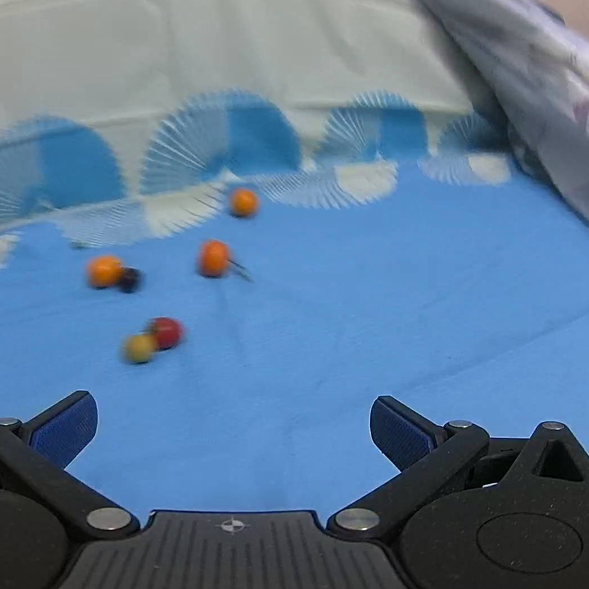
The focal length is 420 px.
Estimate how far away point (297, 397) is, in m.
0.324
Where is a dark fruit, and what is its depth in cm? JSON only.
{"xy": [130, 279], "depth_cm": 44.4}
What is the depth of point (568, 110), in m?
0.500
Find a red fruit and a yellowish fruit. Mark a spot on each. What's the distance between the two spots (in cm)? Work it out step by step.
Red fruit: pixel (165, 332), depth ≈ 37.5 cm
Yellowish fruit: pixel (138, 348), depth ≈ 36.3 cm
Gap across the image ≈ 2.6 cm
Depth gap = 37.5 - 36.3 = 1.2 cm
Total distance = √(gap across the image² + depth gap²) = √(2.6² + 1.2²) = 2.9 cm
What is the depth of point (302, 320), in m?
0.398
